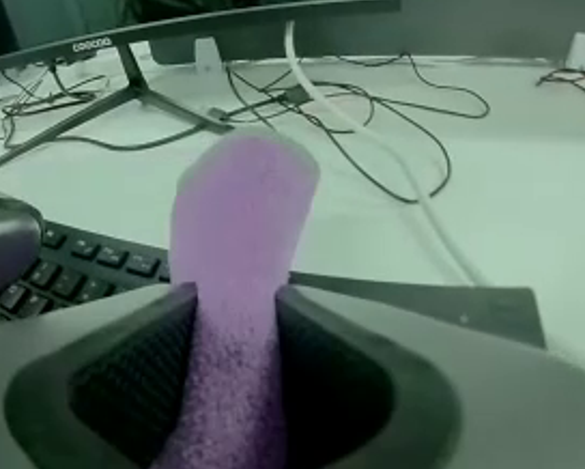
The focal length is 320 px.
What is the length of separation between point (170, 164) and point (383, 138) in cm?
19.2

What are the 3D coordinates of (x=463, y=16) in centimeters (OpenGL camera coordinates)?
(24.1, 26.6, -34.8)

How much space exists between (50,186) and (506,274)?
1.174 ft

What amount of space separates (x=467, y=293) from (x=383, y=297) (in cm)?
3.7

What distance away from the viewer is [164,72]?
46.5 cm

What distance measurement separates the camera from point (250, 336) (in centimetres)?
10.4

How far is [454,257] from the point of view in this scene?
189 millimetres

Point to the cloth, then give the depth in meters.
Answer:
[246, 199], 0.119 meters

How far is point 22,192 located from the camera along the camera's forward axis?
0.810ft

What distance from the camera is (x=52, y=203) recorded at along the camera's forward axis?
237 millimetres

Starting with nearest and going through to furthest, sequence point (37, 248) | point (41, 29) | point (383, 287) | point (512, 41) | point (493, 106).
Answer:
point (37, 248), point (383, 287), point (41, 29), point (493, 106), point (512, 41)

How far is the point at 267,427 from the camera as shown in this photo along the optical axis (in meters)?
0.099

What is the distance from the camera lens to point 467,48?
1.249 ft

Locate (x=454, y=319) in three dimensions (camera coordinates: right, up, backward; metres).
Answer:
(0.065, -0.036, -0.133)

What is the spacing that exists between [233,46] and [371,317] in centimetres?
47.2

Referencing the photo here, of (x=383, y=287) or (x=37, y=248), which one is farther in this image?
(x=383, y=287)

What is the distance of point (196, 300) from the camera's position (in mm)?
108

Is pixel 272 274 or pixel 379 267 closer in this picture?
pixel 272 274
